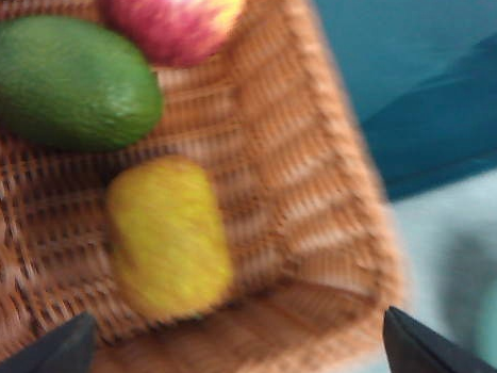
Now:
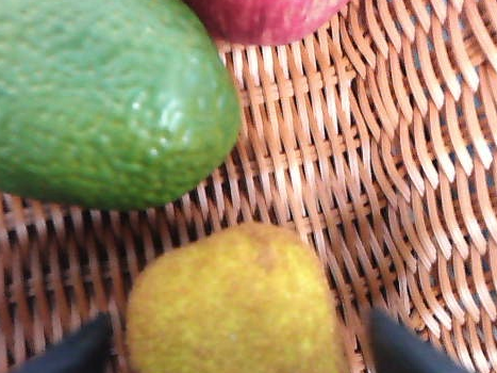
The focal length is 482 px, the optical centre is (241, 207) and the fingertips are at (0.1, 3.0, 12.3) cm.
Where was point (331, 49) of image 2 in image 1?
[215, 72]
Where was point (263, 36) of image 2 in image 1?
[174, 61]
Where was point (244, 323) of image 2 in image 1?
[167, 195]
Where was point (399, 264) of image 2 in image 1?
[259, 195]
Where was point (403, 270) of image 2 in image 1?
[261, 198]
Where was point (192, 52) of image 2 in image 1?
[136, 65]
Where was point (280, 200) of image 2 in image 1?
[188, 157]
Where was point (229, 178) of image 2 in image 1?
[157, 143]
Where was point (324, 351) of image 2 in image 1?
[206, 210]
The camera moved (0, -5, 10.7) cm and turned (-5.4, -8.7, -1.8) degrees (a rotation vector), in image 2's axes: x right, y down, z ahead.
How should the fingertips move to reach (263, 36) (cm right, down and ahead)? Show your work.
Same point in image 1: (174, 61)
Lens distortion: small, but the shift is too small to rely on once the turn is undone
Depth ≈ 13.1 cm
Right of the camera = (x - centre x) × depth / focal length = (263 - 241) × 13.1 / 482 = 0.6 cm
Down from the camera = (y - centre y) × depth / focal length = (36 - 207) × 13.1 / 482 = -4.6 cm
Offset = (right, down, depth) - fingertips = (0.6, -4.6, 13.1) - (0.1, 3.0, 12.3) = (0.5, -7.6, 0.8) cm
Between the fingers? no
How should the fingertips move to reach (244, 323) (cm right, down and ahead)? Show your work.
Same point in image 1: (167, 195)
Lens distortion: small
Without the rotation = (167, 195) rotated by (5.4, 8.7, 1.8) degrees = (242, 148)
Shift in y = 148 - 323 = -175 px
Pixels from centre = 148 - 207 = -59 px
Depth = (focal length × move down - pixels from centre × move ahead) / shift = (482 × (-5) - (-59) × 10.7) / (-175) = (-2410 - (-631.3)) / (-175) = -1778.7 / (-175) = 10.2 cm
Right of the camera = (x - centre x) × depth / focal length = (244 - 241) × 10.2 / 482 = 0.1 cm
Down from the camera = (y - centre y) × depth / focal length = (323 - 207) × 10.2 / 482 = 2.5 cm
Offset = (right, down, depth) - fingertips = (0.1, 2.5, 10.2) - (0.1, 3.0, 12.3) = (0.0, -0.5, -2.1) cm
Between the fingers? maybe
